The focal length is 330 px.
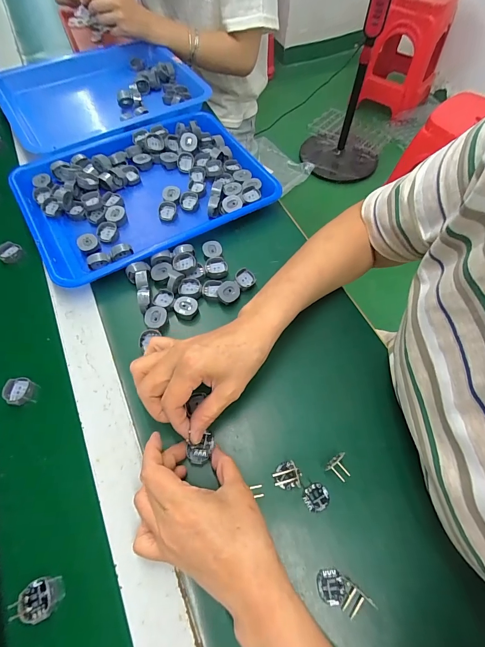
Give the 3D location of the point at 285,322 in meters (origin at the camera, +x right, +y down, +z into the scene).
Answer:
(0.043, -0.001, 0.324)

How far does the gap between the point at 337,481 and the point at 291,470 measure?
4.5 cm

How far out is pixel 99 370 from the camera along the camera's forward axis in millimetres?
363

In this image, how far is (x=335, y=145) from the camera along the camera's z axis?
5.426 feet

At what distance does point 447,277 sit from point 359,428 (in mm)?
168

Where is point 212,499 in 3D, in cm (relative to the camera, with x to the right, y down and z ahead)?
(-2.3, 13.6, 25.2)

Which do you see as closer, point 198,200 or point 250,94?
point 198,200

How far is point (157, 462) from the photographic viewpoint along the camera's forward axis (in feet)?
0.883

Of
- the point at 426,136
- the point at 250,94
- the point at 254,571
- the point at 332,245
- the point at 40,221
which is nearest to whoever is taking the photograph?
the point at 254,571

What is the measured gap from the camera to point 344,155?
64.59 inches

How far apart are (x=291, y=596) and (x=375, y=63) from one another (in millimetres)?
2250

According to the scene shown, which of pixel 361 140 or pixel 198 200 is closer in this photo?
pixel 198 200

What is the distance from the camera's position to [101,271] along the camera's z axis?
0.396 m

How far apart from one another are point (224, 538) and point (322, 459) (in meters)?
0.131

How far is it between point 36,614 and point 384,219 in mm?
473

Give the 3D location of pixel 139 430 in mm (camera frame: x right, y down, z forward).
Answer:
(-106, 110, 337)

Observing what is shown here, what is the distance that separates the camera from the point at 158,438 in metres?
0.293

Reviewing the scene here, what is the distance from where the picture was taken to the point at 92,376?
36.0cm

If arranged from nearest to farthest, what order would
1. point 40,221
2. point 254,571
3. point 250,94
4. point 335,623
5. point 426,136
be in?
point 254,571 < point 335,623 < point 40,221 < point 250,94 < point 426,136

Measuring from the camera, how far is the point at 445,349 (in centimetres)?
27.1

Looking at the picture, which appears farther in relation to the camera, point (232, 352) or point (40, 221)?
point (40, 221)

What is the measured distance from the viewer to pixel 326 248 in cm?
36.4

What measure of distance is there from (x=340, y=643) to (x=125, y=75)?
3.004 feet
